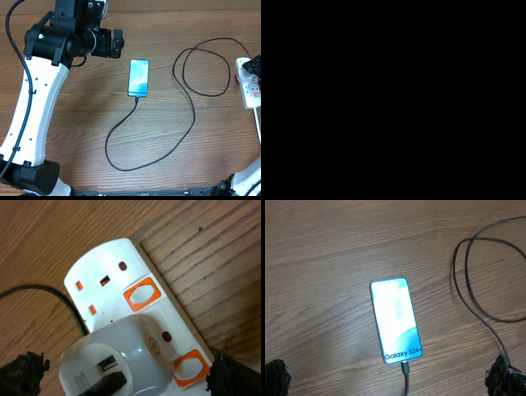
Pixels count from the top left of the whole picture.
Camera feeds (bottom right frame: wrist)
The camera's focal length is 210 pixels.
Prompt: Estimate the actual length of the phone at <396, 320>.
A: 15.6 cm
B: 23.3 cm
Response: A: 15.6 cm

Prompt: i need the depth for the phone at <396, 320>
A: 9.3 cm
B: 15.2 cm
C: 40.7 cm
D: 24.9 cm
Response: C: 40.7 cm

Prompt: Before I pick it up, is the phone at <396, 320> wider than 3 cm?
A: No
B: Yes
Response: B: Yes

